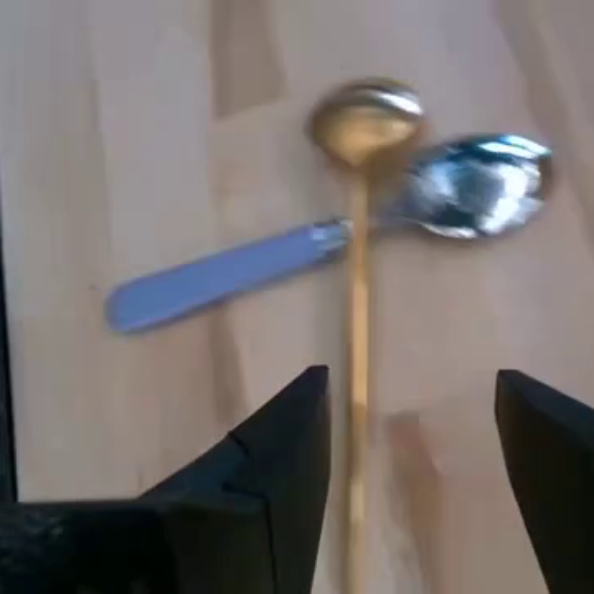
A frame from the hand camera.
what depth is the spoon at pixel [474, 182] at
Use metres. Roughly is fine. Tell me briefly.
The spoon at pixel [474, 182] lies at roughly 0.18 m from the camera.

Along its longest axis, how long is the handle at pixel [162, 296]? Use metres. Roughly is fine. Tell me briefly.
The longest visible dimension of the handle at pixel [162, 296] is 0.10 m.

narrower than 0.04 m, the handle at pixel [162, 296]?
yes

